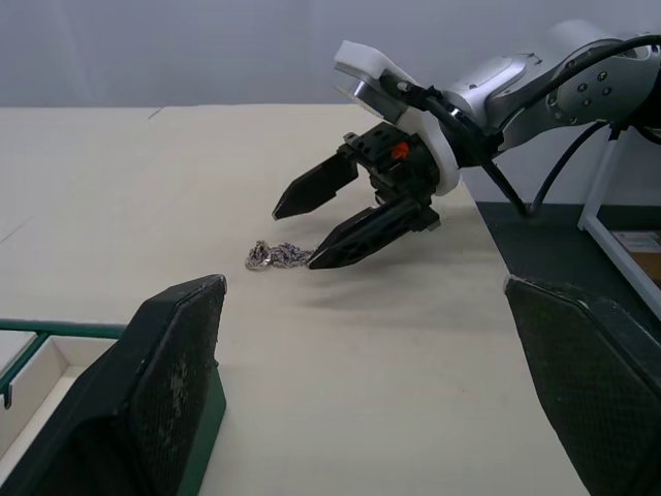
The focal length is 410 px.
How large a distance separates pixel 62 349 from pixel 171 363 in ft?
0.454

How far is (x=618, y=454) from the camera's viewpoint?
2.52 inches

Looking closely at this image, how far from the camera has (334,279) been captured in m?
0.277

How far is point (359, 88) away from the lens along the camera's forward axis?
0.754ft

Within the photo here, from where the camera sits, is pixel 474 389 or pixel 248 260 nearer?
pixel 474 389

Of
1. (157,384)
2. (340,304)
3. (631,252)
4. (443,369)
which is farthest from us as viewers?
(631,252)

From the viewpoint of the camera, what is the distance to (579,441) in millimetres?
73

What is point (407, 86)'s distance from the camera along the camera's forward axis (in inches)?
9.03

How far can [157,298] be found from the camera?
77mm

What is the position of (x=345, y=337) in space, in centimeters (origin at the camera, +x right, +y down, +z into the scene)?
(1.0, 5.1, 23.5)

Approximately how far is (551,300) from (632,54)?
9.89 inches

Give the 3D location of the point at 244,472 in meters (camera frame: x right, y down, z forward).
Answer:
(-0.036, 0.096, 0.175)

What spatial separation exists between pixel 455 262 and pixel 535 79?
128 millimetres

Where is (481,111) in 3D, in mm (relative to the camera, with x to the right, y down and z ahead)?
(100, -89, 264)

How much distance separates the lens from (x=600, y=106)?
10.14 inches

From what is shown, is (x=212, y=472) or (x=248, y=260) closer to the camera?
(x=212, y=472)

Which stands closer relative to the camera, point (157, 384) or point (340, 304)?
point (157, 384)

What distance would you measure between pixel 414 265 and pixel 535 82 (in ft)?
0.455

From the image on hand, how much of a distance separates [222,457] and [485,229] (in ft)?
0.805

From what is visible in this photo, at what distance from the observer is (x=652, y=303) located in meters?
1.055

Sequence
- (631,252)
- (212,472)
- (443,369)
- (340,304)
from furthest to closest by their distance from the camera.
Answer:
(631,252), (340,304), (443,369), (212,472)

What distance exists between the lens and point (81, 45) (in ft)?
3.231

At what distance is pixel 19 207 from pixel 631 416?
17.79 inches
